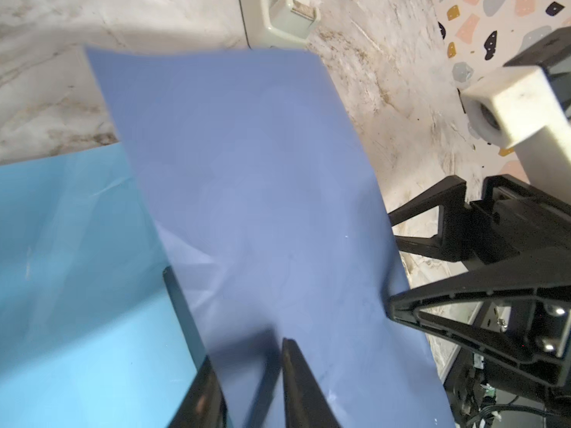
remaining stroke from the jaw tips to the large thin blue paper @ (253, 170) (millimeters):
31
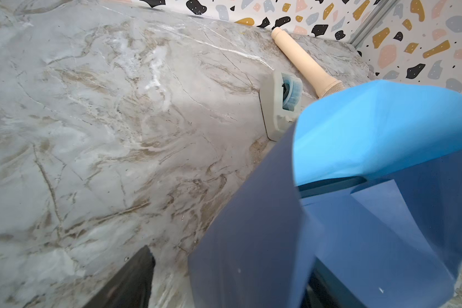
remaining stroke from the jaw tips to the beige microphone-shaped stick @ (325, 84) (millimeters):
334
